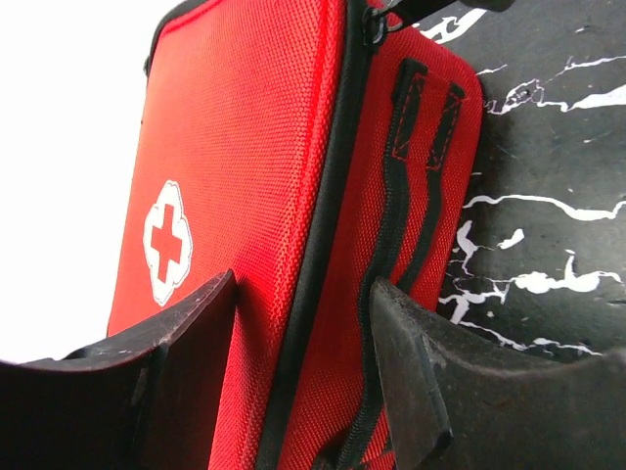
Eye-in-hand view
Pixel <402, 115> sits 0.132 m from the camera.
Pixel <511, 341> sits 0.158 m from the camera.
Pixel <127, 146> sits 0.401 m from the camera.
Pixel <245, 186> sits 0.143 m from the camera.
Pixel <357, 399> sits 0.143 m from the camera.
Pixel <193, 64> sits 0.196 m from the camera.
